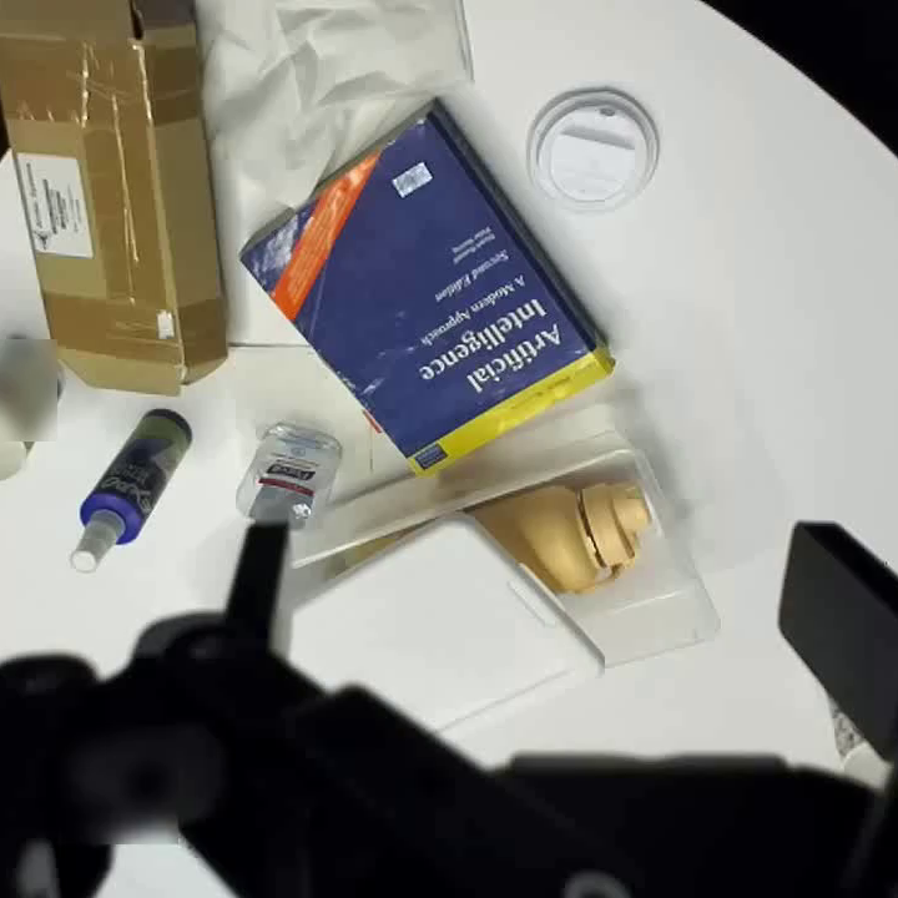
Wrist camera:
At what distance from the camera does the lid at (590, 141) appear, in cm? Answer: 65.5
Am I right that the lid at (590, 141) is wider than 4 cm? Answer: Yes.
